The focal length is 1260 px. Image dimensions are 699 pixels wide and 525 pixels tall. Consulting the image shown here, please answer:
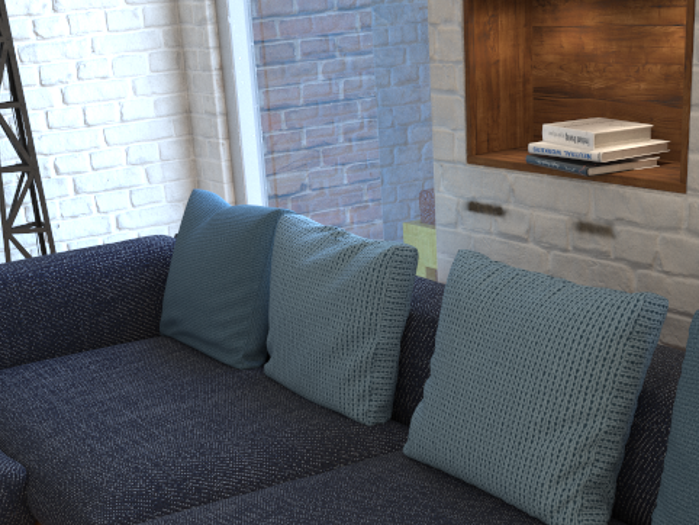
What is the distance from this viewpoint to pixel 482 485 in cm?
222

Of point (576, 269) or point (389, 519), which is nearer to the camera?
point (389, 519)

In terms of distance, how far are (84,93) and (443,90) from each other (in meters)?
1.88

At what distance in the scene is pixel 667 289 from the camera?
2.46 metres

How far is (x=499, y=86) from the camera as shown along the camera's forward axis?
9.72ft

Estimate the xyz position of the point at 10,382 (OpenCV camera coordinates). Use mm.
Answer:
(-866, 300, 3220)

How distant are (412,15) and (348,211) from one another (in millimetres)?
686

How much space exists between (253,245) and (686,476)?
1.57m

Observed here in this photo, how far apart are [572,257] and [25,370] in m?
1.47

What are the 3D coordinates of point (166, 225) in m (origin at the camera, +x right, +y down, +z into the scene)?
(-0.67, -0.13, 4.72)

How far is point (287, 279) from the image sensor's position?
9.70ft

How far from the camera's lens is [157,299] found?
143 inches

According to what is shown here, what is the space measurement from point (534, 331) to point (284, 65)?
7.37 feet

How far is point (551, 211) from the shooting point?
2.73 meters

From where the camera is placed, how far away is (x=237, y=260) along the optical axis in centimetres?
321

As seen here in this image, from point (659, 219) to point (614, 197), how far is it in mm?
128

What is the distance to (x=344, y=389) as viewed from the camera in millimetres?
2731

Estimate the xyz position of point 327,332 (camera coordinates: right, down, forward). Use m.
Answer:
(-0.05, 0.15, 2.78)

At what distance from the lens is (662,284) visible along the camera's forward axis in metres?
2.47

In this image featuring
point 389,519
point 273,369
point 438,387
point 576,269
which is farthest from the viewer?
point 273,369

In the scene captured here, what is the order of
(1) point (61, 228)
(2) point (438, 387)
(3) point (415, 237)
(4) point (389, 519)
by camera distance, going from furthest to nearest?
(1) point (61, 228) → (3) point (415, 237) → (2) point (438, 387) → (4) point (389, 519)

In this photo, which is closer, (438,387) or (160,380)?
(438,387)

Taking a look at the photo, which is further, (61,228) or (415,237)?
(61,228)
